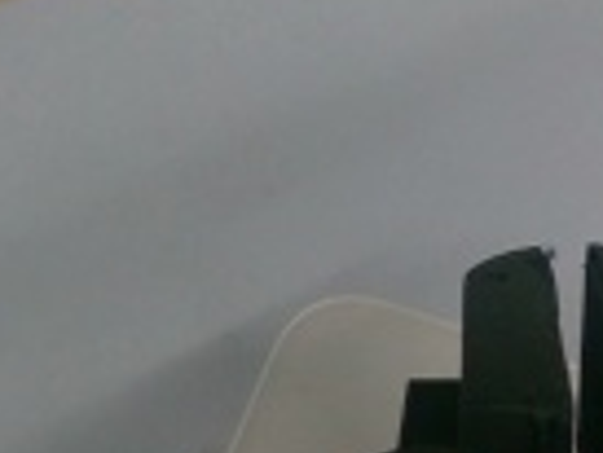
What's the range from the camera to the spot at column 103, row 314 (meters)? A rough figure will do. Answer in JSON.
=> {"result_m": 0.17}
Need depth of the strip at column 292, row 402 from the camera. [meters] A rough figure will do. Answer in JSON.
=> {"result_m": 0.13}
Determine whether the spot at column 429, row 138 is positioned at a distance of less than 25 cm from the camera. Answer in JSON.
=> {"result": true}
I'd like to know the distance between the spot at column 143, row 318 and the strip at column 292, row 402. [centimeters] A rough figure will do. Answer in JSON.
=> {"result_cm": 5}
